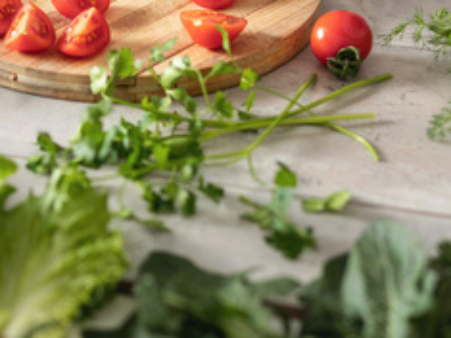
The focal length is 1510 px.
width check, the parsley bunch at (179, 129) vs 8 inches: is it wider
Reply YES or NO.
NO.
How broad is the sliced tomato at (212, 27)? Reply in plain English.
Maybe 1.0 inches.
How far does the parsley bunch at (179, 129) lie from the point of view of this shot? Reply in plain English.
The camera is 35.9 inches from the parsley bunch at (179, 129).
